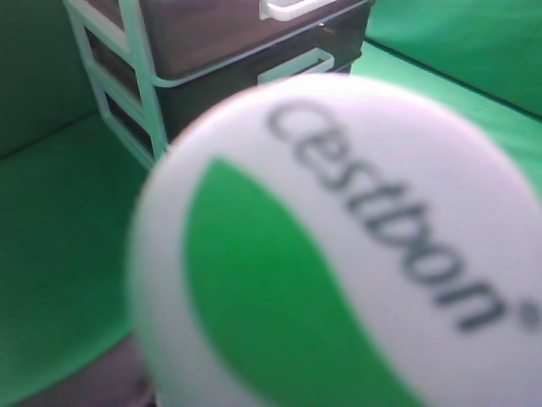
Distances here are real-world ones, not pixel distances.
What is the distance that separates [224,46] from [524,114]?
492mm

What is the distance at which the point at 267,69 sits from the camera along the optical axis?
47.7 centimetres

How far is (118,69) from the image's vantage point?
1.576 feet

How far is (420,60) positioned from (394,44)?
0.052 meters

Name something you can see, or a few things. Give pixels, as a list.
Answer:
- water bottle [340,254]

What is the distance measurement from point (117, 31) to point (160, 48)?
6.8 centimetres

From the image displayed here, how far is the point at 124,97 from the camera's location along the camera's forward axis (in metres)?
0.490

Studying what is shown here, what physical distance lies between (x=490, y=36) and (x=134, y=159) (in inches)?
21.12

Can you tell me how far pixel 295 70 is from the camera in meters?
0.496

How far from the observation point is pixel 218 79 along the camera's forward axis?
44.3 cm

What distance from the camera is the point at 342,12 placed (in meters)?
0.488

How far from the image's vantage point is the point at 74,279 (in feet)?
1.453

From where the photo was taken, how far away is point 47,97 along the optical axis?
1.859 ft

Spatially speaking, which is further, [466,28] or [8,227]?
[466,28]

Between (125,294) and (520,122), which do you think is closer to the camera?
(125,294)

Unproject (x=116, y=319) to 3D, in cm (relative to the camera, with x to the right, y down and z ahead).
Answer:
(-15.8, 12.8, 42.0)

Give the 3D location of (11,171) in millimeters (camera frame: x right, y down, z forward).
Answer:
(-327, -25, 524)
